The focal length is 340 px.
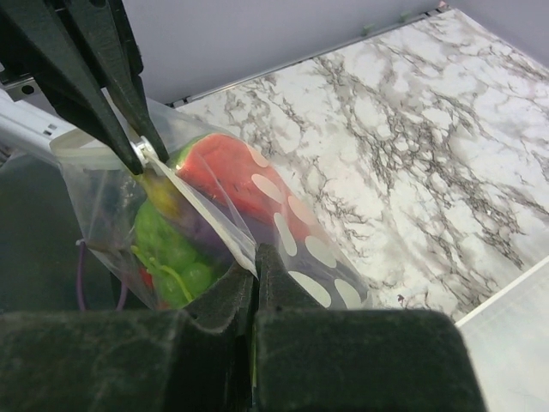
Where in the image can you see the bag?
(309,249)

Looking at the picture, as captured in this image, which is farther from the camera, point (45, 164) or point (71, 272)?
point (45, 164)

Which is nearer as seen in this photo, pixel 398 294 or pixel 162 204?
pixel 162 204

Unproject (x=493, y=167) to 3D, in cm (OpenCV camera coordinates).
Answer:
(35.0, -6.6, 53.8)

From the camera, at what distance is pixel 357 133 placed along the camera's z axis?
0.60 meters

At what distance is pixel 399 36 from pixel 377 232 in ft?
1.61

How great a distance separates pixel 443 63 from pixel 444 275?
456 millimetres

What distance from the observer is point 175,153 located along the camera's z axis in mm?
189

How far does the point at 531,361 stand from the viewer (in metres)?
0.39

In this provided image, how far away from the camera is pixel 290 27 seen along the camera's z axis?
710 millimetres

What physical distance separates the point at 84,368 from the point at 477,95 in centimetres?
74.5

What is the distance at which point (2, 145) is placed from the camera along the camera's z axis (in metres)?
0.65

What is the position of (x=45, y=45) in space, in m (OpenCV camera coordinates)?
(-0.104, -0.073, 0.149)

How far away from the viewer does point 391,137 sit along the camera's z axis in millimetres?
589

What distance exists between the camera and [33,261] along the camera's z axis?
0.53 metres

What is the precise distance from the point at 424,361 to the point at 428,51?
2.667 feet

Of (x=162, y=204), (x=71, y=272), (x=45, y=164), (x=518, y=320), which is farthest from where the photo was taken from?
(x=45, y=164)

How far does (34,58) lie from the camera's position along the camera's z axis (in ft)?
0.54
